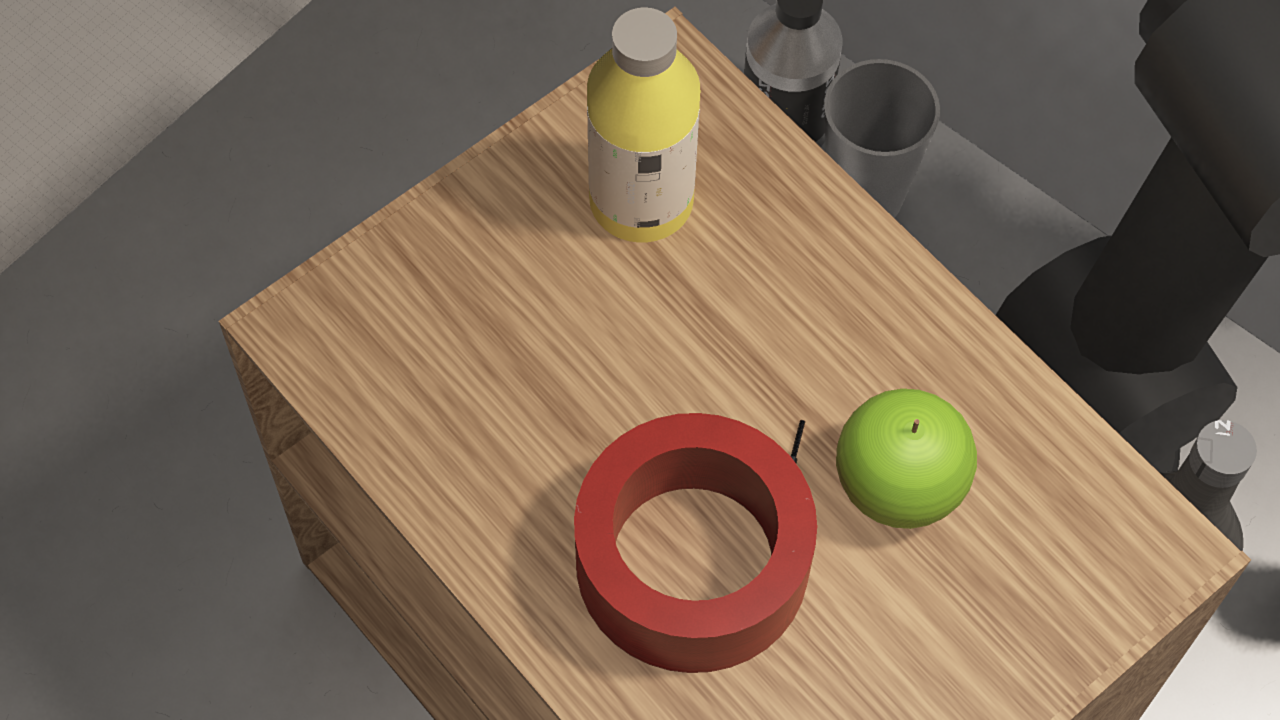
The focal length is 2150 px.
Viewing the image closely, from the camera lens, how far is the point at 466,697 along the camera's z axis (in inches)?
52.38

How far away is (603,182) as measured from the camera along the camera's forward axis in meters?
1.073

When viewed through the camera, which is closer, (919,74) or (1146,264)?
(1146,264)

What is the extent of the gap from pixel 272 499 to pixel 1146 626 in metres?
0.611

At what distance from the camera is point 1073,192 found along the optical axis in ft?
5.465

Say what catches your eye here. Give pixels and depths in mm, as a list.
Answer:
- cup (880,123): 1473 mm
- bottle (795,60): 1420 mm

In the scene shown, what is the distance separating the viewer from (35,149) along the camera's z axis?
234.7 cm

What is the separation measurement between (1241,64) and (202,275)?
73.5 cm

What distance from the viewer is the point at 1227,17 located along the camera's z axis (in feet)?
3.438

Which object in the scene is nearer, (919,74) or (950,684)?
(950,684)

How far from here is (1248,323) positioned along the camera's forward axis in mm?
1631

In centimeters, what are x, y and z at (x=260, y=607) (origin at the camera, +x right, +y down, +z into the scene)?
(-24.0, 15.6, 136.2)

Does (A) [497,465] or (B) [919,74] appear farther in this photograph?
(B) [919,74]

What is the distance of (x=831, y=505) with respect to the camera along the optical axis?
3.424 ft

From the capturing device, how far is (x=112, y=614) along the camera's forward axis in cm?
135.9

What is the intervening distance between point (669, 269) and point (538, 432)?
0.113 metres

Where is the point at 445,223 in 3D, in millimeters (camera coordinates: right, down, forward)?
(-101, -71, 1114)

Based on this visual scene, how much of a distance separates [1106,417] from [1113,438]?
0.568 feet
